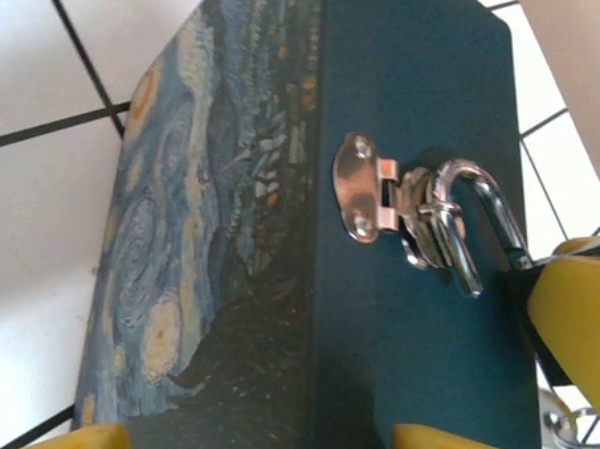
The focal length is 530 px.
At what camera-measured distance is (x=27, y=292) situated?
0.177 m

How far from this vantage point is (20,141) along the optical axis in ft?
0.623

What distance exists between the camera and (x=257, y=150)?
11.5 cm

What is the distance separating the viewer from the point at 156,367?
4.89 inches

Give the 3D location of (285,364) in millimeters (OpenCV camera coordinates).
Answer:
(-2, 23, 85)

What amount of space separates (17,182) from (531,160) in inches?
14.26

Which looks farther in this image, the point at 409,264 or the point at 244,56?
the point at 244,56

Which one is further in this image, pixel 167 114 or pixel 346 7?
pixel 167 114

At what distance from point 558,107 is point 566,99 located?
0.155 ft

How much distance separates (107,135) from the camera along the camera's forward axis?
0.697 ft

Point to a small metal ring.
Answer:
(575, 429)

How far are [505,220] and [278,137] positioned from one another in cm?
5.7

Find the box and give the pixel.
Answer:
[412,337]

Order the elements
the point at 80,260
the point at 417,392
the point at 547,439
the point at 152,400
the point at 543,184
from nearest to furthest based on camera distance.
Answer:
the point at 417,392 < the point at 152,400 < the point at 80,260 < the point at 547,439 < the point at 543,184

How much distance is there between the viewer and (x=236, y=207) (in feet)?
0.381

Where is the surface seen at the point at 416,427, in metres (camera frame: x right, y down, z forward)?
(0.020, 0.034, 0.089)

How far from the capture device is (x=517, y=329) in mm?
130

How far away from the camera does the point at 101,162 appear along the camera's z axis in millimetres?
207

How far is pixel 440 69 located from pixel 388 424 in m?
0.090
